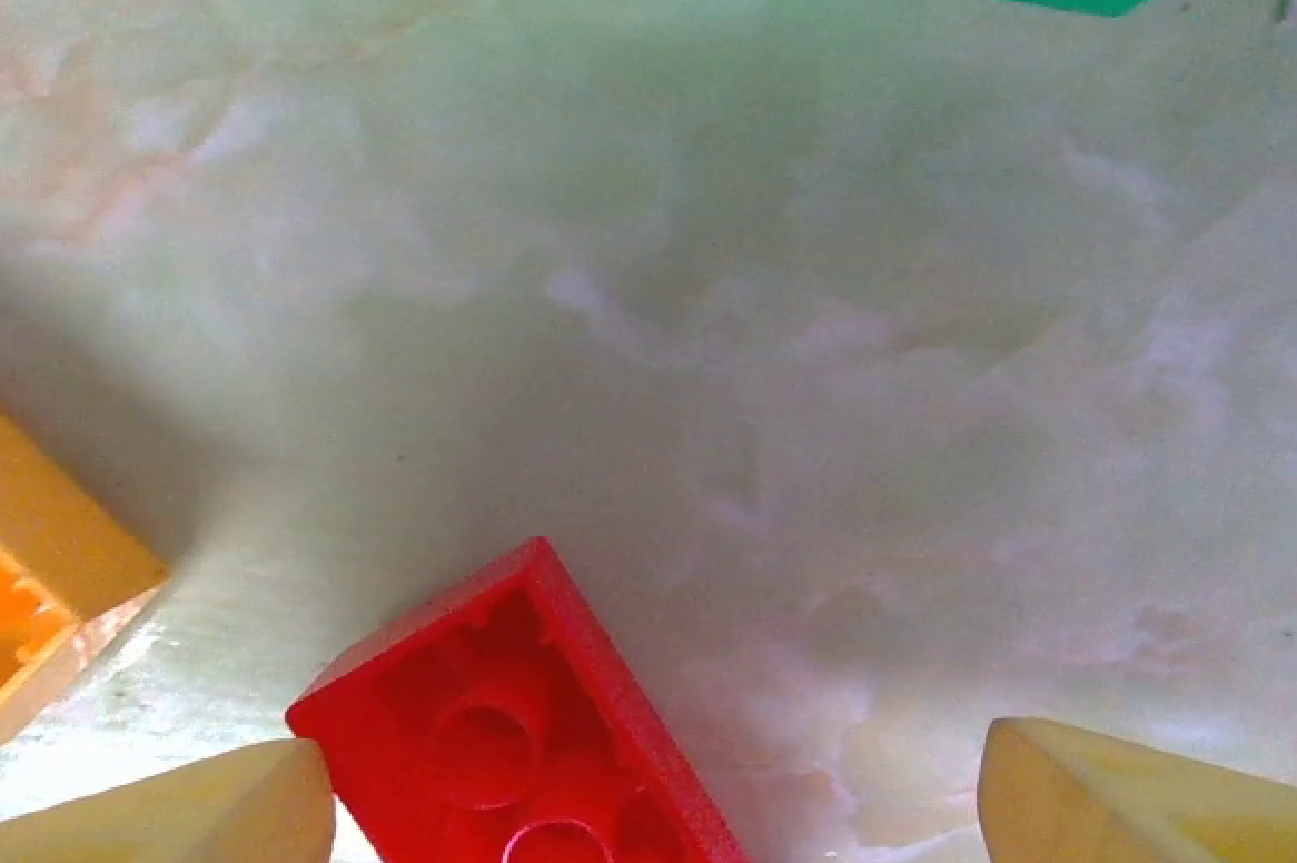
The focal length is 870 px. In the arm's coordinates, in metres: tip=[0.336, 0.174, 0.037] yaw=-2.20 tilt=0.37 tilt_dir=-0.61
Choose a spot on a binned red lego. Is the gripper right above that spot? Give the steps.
Binned red lego: at (506, 764)
Where the gripper would land: (654, 760)
Error right in the image ≈ -0.016 m
Error up in the image ≈ 0.001 m
Image right, in the arm's axes = (cos(yaw), sin(yaw)) = (cos(-2.20), sin(-2.20)) = (-0.589, -0.808)
Image up, in the arm's axes = (-sin(yaw), cos(yaw)) = (0.808, -0.589)
Move = error right × image right + error up × image up = -0.016 × (-0.589, -0.808) + 0.001 × (0.808, -0.589) = (0.010, 0.012) m
New position = tip + move = (0.336, 0.174) + (0.010, 0.012) = (0.346, 0.186) m
Distance to move = √(0.010² + 0.012²) = 0.016 m
Lined up (within 0.02 m)? 0.016 < 0.02, so yes
